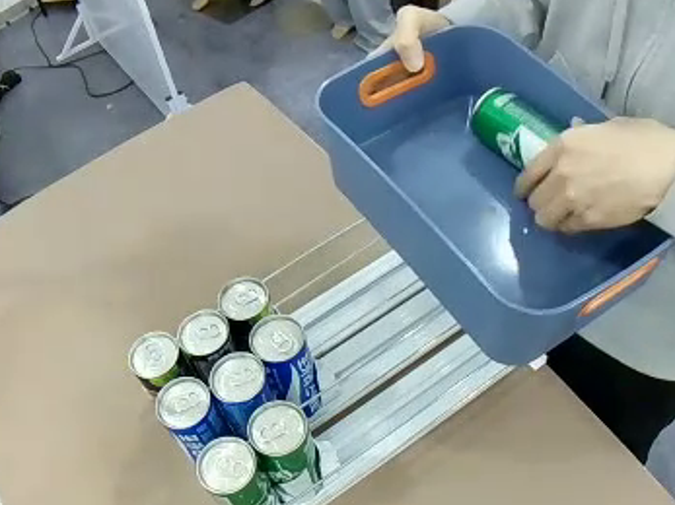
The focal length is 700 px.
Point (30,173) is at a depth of 2.36 metres.
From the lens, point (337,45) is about 2.61 metres away.
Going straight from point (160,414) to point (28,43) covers 2.90 metres.
